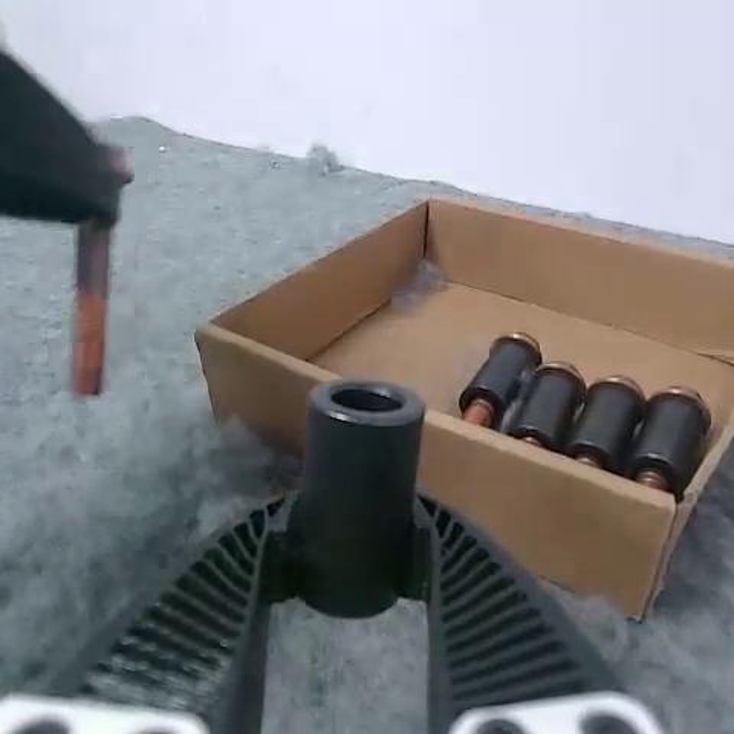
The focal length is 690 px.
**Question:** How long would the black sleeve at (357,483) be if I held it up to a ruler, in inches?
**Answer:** I make the black sleeve at (357,483) about 1.4in.

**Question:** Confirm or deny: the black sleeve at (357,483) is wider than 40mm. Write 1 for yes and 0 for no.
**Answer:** 0

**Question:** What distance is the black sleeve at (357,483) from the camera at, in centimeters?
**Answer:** Depth: 9.9cm.

